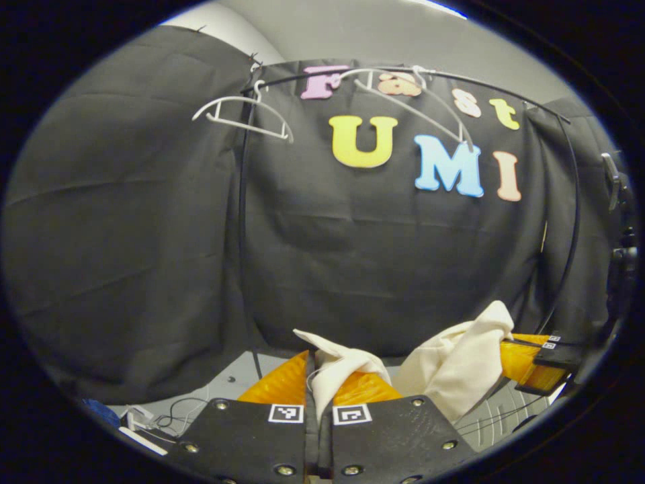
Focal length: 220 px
Measured from the camera, is the spot at pixel (335, 390) farther than the spot at pixel (406, 101)?
no
Measured from the camera, is the spot at pixel (455, 243) farther than the spot at pixel (320, 92)?
no
Measured from the camera, is the spot at pixel (390, 389) farther than the spot at pixel (347, 218)?
no
